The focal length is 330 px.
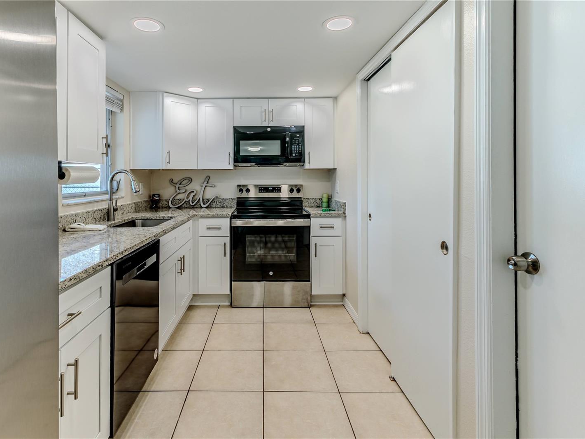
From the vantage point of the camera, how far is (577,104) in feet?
3.02

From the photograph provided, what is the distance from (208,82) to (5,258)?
9.93 ft

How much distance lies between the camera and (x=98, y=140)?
83.0 inches

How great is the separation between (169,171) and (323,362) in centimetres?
287

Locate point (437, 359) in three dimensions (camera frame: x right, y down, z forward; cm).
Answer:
(67, 64, 150)

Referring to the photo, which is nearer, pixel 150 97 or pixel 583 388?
pixel 583 388

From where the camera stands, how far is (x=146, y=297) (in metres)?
1.84

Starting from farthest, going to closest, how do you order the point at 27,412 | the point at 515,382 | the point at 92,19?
1. the point at 92,19
2. the point at 515,382
3. the point at 27,412

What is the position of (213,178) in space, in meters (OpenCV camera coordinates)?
(-0.96, -0.50, 4.01)

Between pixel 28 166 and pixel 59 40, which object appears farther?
pixel 59 40

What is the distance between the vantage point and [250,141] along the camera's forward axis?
3636 mm

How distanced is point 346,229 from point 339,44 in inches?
66.3

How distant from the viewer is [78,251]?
1.51m

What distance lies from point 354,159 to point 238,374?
1966 millimetres

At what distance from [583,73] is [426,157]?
716 mm

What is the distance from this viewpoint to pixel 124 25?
6.33 feet

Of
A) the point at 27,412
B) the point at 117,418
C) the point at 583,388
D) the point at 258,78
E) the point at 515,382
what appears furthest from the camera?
the point at 258,78

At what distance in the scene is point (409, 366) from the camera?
70.6 inches

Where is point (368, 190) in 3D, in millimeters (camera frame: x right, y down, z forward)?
(630, -244, 2690)

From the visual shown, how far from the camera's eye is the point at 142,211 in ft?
11.9

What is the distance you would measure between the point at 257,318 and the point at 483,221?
2.33 m

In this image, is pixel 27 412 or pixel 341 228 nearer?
pixel 27 412

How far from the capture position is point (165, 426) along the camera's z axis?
5.40 feet
